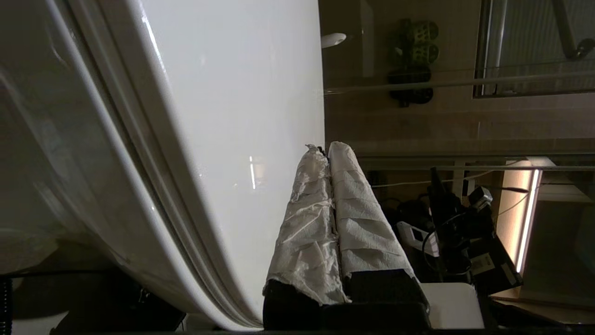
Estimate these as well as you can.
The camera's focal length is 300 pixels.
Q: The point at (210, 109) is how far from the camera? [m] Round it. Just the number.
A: 0.21
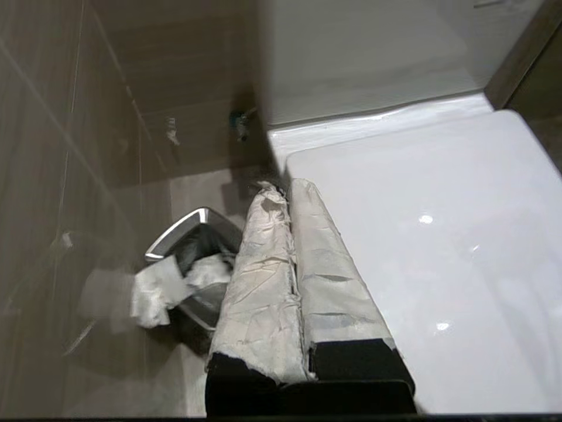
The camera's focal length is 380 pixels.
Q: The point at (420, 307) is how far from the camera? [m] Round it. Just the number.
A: 0.49
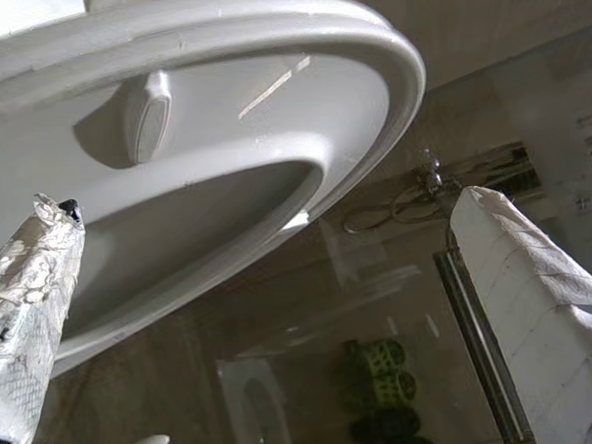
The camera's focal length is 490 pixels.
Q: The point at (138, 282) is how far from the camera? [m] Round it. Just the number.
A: 0.40
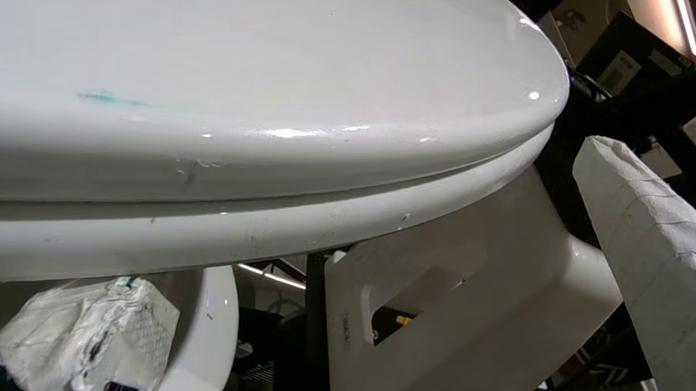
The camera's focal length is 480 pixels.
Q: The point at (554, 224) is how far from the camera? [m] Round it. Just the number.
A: 0.28
